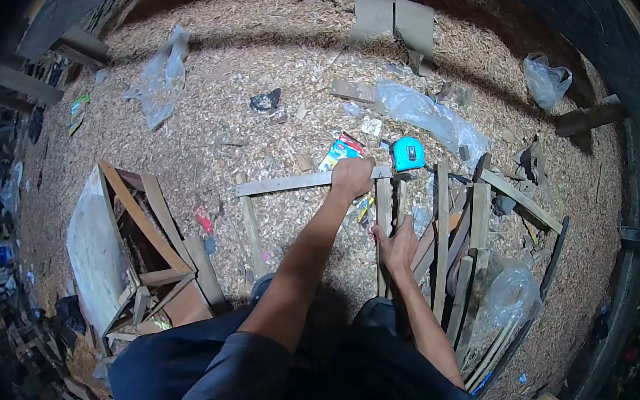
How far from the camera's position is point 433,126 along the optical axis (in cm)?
53.0

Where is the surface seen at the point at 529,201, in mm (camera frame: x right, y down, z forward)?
(559, -5, 459)

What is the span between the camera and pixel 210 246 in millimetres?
574

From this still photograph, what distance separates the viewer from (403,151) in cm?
52.3

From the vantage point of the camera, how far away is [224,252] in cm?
56.3

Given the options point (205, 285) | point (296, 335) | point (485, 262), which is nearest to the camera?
point (296, 335)

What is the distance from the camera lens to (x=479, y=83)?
0.506 m

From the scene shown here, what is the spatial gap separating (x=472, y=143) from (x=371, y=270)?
0.439 meters

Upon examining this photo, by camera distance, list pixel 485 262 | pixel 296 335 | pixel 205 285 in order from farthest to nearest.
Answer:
pixel 205 285, pixel 485 262, pixel 296 335

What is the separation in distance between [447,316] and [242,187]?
0.589 metres

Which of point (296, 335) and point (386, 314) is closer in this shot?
point (296, 335)

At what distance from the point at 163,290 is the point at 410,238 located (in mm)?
633

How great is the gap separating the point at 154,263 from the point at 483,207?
2.877ft

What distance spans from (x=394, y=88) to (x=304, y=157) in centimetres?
29.2

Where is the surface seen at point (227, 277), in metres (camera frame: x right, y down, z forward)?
(-0.240, 0.195, 0.563)

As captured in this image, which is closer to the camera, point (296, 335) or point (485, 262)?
point (296, 335)

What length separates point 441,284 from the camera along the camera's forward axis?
480 millimetres

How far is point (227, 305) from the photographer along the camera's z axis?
55.4 cm

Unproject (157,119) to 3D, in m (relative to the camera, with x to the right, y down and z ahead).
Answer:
(-0.478, -0.240, 0.559)

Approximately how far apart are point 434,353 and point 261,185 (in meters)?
0.479

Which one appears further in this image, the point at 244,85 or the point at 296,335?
the point at 244,85

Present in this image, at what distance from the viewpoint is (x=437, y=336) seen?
0.333 metres

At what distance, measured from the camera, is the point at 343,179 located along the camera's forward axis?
48.0cm
